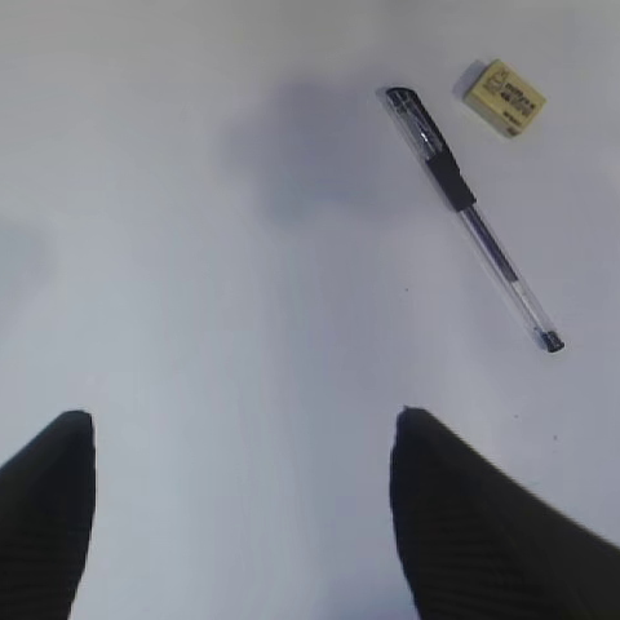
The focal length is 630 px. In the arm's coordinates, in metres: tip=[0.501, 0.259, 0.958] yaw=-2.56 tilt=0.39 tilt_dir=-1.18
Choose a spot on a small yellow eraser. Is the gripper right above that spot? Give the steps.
Small yellow eraser: pixel (500, 96)
Going straight down, the gripper lands at: (207, 362)
Gap right in the image ≈ 0.139 m
Gap up in the image ≈ 0.129 m
Image right, in the arm's axes = (cos(yaw), sin(yaw)) = (cos(-2.56), sin(-2.56)) = (-0.836, -0.549)
Image up, in the arm's axes = (-sin(yaw), cos(yaw)) = (0.549, -0.836)
Move = gap right · image right + gap up · image up = 0.139 · (-0.836, -0.549) + 0.129 · (0.549, -0.836) = (-0.045, -0.184) m
New position = tip + move = (0.501, 0.259) + (-0.045, -0.184) = (0.456, 0.075) m
Length of the move = √((-0.045)² + (-0.184)²) = 0.189 m
Lined up (within 0.02 m)? 0.189 ≥ 0.02, so no
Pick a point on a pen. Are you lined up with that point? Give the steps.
Pen: pixel (411, 115)
Going straight down, the gripper lands at: (207, 362)
Gap right in the image ≈ 0.097 m
Gap up in the image ≈ 0.120 m
Image right, in the arm's axes = (cos(yaw), sin(yaw)) = (cos(-2.56), sin(-2.56)) = (-0.836, -0.549)
Image up, in the arm's axes = (-sin(yaw), cos(yaw)) = (0.549, -0.836)
Move = gap right · image right + gap up · image up = 0.097 · (-0.836, -0.549) + 0.120 · (0.549, -0.836) = (-0.015, -0.154) m
New position = tip + move = (0.501, 0.259) + (-0.015, -0.154) = (0.486, 0.105) m
Length of the move = √((-0.015)² + (-0.154)²) = 0.155 m
Lined up (within 0.02 m)? 0.155 ≥ 0.02, so no
